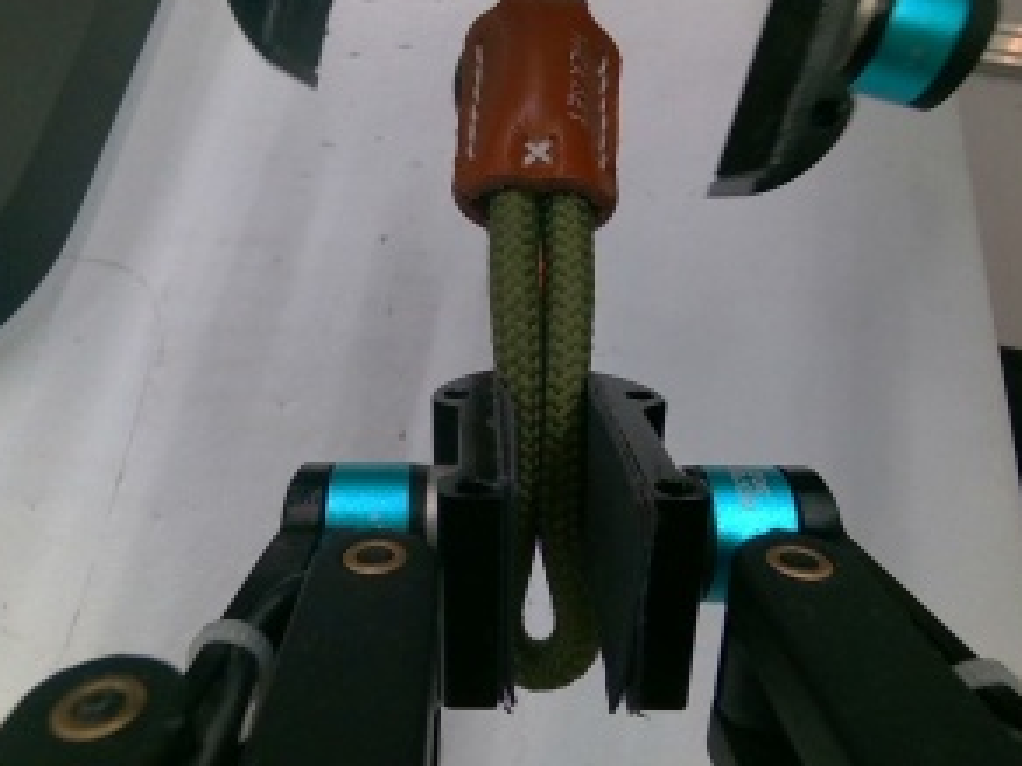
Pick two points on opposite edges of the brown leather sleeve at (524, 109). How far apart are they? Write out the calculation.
Actual size ≈ 2.0 cm
Edge pixels: (459, 107), (616, 112)
Apparent size = √((616 − 459)² + (112 − 107)²) = 157 px
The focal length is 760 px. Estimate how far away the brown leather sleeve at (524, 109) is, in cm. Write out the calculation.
Distance = focal length × actual size / apparent size = 760 × 2.0 / 157 = 9.7 cm
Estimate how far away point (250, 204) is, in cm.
25.6
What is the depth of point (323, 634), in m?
0.056
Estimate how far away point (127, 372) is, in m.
0.234
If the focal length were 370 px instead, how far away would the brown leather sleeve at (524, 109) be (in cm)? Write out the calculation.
Distance = focal length × actual size / apparent size = 370 × 2.0 / 157 = 4.7 cm
